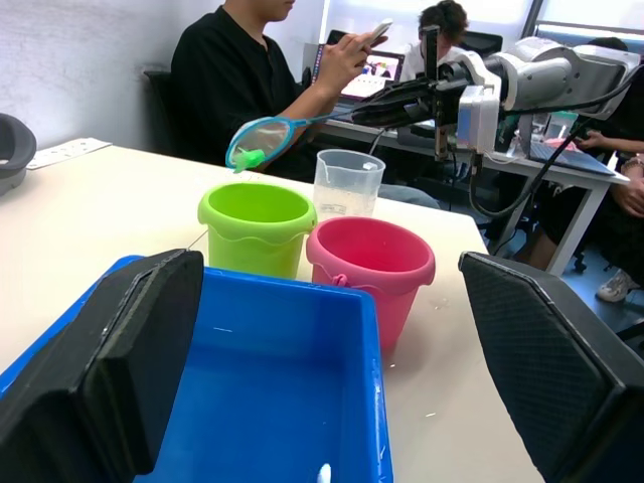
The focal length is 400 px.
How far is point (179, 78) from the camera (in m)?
0.914
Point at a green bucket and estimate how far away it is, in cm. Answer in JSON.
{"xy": [274, 226], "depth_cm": 34.5}
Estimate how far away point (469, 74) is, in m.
0.330
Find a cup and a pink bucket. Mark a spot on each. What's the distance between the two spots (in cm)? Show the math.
Cup: at (347, 175), depth ≈ 45.7 cm
Pink bucket: at (376, 257), depth ≈ 38.8 cm
Difference in the image plane ≈ 9.4 cm
Depth difference = 45.7 − 38.8 = 6.9 cm
Distance = √(difference in the image plane² + depth difference²) = √(9.4² + 6.9²) = 11.7 cm
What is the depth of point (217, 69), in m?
0.900
